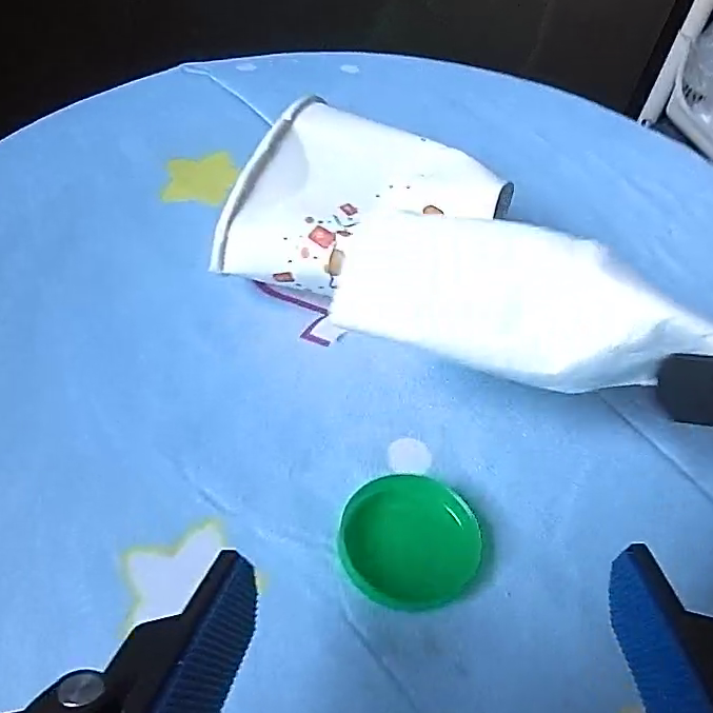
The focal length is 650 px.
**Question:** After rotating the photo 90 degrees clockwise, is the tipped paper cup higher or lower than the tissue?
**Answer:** higher

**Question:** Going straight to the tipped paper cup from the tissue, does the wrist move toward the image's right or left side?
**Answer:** left

